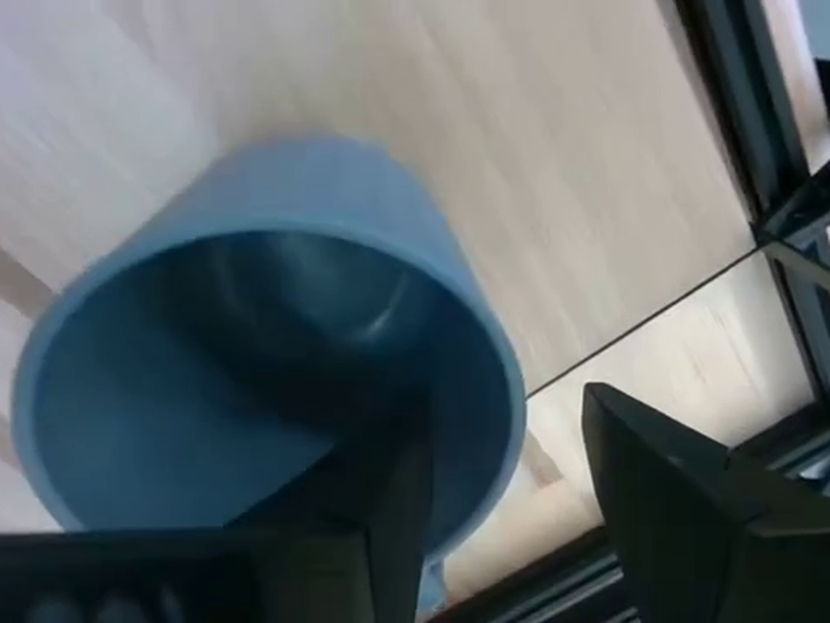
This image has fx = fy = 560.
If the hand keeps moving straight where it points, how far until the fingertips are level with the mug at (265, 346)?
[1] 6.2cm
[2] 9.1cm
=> [1]
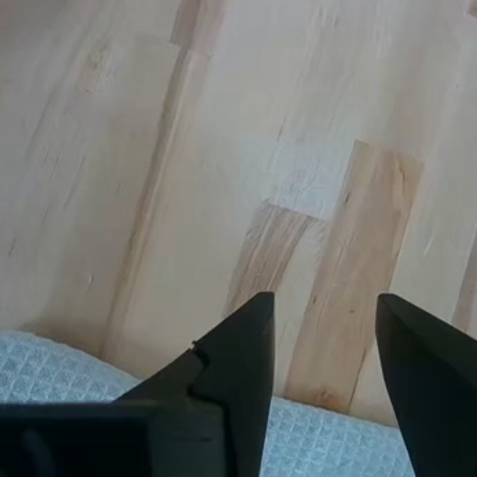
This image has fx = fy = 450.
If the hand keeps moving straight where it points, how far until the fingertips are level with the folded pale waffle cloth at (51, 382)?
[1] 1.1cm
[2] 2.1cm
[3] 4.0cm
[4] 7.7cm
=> [4]
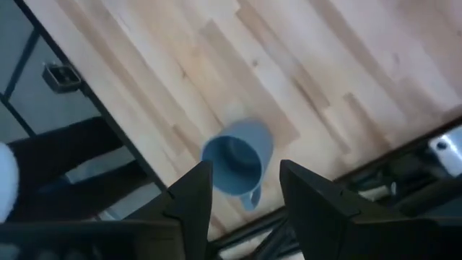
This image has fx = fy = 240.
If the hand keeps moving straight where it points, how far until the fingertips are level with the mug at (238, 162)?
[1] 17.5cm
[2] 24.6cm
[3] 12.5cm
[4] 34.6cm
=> [2]
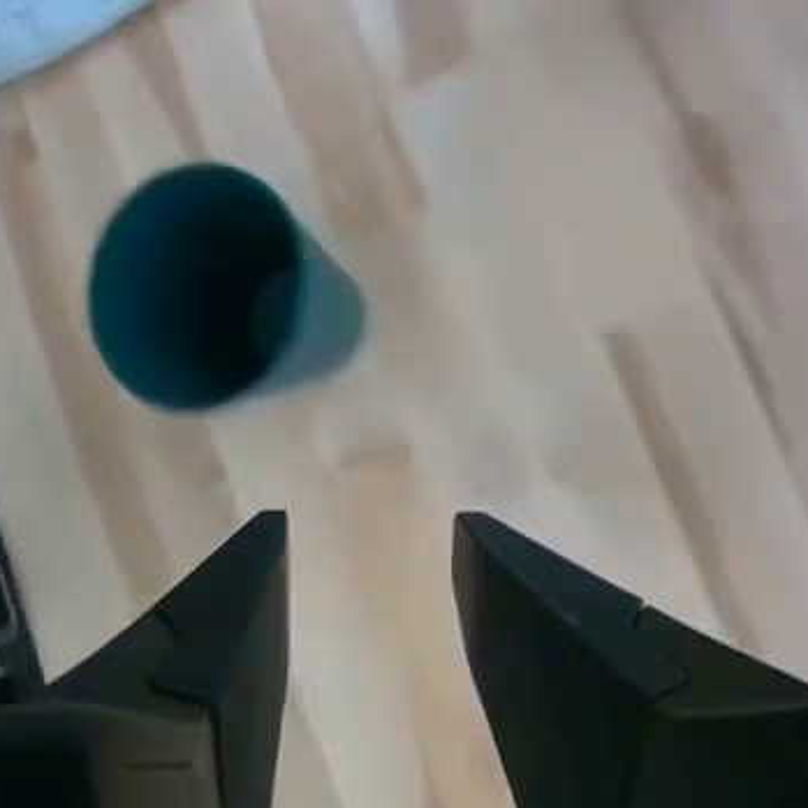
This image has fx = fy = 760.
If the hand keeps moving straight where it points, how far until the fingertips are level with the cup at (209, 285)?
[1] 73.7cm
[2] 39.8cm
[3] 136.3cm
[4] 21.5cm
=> [4]
